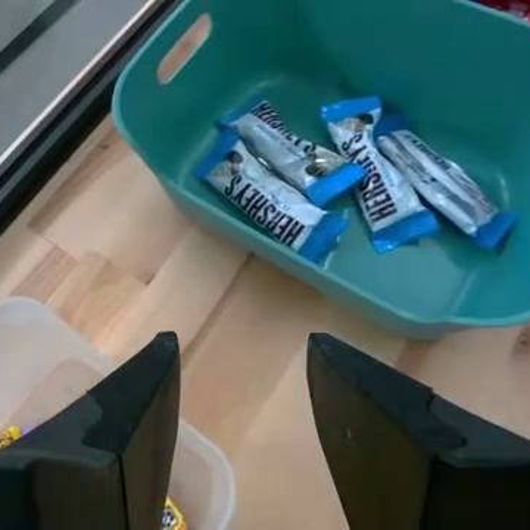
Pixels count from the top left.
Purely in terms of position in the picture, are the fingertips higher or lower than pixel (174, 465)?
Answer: The fingertips are higher in the picture.
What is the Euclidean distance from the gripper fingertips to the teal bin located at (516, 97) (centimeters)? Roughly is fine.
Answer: Looks like 22 centimeters.
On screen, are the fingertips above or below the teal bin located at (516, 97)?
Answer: In the camera image, the fingertips are below the teal bin located at (516, 97).
